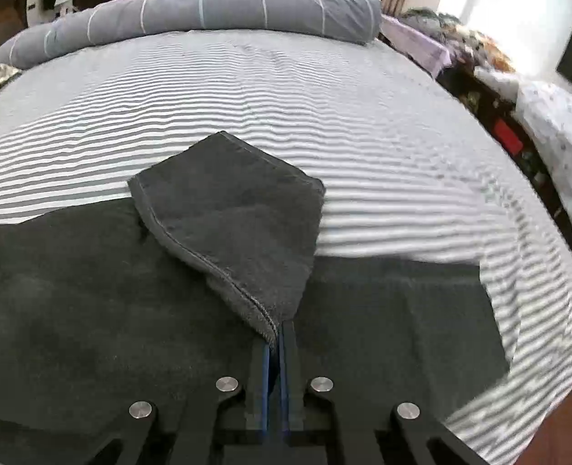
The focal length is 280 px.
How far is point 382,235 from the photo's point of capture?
0.287 m

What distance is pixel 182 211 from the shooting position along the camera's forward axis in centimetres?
24.3

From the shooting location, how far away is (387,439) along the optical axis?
0.196 ft

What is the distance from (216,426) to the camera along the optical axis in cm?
5.9

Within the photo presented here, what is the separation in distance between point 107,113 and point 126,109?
32 millimetres

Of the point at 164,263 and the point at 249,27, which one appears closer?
the point at 164,263

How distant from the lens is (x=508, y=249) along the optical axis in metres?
0.323

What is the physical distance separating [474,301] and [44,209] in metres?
0.501

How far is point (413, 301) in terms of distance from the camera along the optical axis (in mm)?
244

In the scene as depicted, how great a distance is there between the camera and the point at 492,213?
14.38 inches

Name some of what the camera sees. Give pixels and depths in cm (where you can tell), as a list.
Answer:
- striped bed sheet [322, 98]: 46.1 cm
- pant leg [231, 212]: 24.4 cm
- rolled grey blanket [204, 11]

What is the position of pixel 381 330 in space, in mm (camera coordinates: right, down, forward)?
(83, 83, 221)

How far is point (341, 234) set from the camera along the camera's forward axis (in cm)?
27.7

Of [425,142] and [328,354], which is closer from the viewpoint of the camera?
[328,354]

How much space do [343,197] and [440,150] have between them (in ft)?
0.910

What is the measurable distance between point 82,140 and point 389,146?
1.507 feet

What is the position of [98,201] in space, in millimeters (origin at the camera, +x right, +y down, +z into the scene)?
(-200, -38, 252)

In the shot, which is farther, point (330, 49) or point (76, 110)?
point (330, 49)
